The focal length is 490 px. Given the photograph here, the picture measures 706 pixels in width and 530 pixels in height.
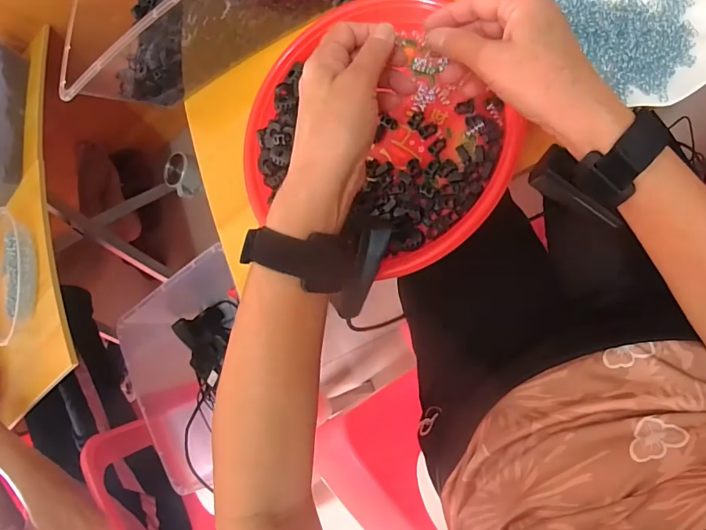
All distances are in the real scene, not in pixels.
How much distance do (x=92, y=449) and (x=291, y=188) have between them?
599 mm

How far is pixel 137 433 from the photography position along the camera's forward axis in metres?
0.727

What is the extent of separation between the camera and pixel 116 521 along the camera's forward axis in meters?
0.586

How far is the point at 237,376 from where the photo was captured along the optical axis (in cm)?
28.3

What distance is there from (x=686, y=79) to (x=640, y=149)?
0.127m

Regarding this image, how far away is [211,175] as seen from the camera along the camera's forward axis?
0.485 metres

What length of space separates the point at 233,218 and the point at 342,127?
9.35 inches

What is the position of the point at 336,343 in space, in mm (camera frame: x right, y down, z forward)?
(-37, 163, 1018)

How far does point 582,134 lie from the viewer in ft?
0.762

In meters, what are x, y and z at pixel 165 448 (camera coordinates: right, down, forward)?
(-0.339, 0.296, 0.746)

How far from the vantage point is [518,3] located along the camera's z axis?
24.4 cm

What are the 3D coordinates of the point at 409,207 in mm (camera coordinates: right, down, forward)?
(43, -44, 371)

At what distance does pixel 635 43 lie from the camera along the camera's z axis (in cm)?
28.7

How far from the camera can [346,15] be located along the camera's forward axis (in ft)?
1.309

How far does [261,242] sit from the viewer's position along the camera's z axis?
28.5cm
